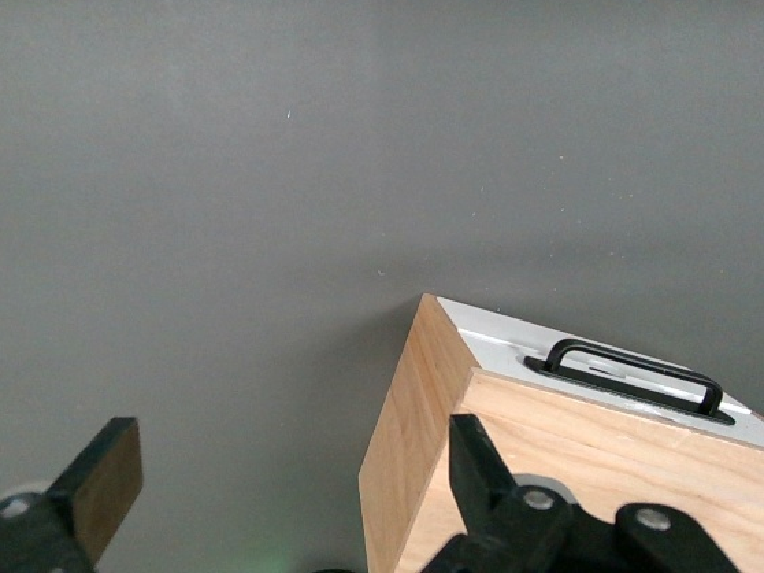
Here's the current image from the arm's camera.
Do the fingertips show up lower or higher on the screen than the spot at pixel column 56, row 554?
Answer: The fingertips are higher in the photo.
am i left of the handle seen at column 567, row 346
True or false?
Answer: true
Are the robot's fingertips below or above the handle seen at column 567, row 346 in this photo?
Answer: In the photo, the robot's fingertips are below the handle seen at column 567, row 346.
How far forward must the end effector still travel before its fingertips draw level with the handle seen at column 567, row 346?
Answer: I'd say 0.295 m.
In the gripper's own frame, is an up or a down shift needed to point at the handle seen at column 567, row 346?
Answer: You'd move down.
